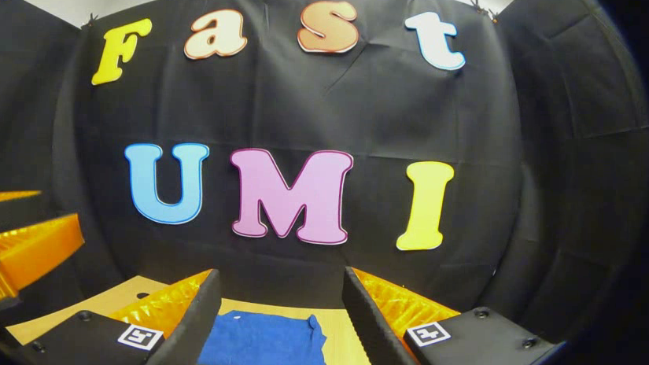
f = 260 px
### Is distance camera to the surface at (231,273) smaller than 200 cm? Return a boolean.
True

### farther from camera: the surface at (188,267) than the surface at (137,119)? Return a boolean.
True

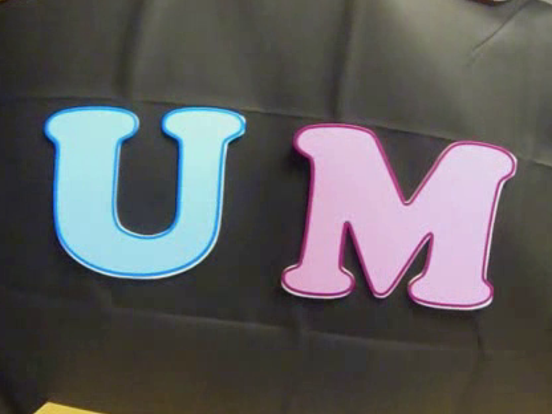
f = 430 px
### Is distance camera to the surface at (381,370) smaller than 160 cm? Return a boolean.
True

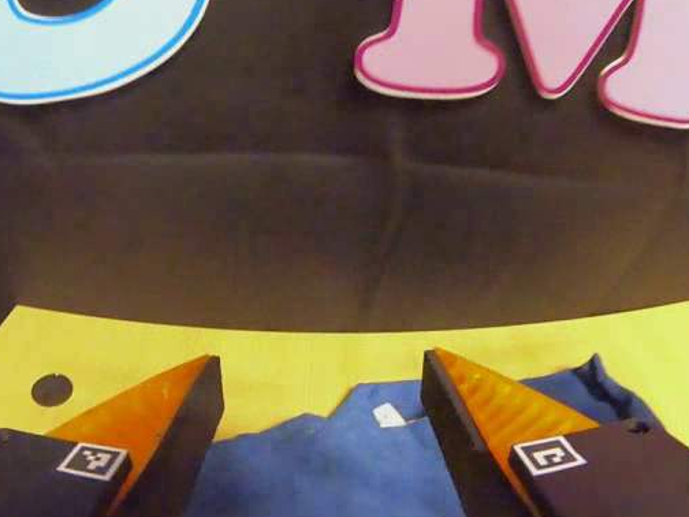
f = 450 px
### Is distance camera to the surface at (423,21) smaller than 40 cm? Return a boolean.
True

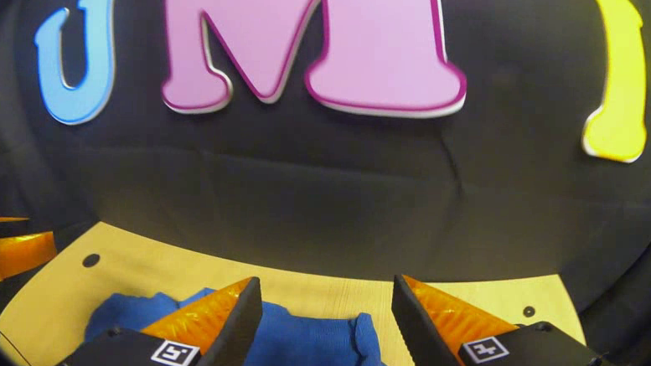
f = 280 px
### Is distance camera to the surface at (293,251) smaller than 60 cm? Return a boolean.
True

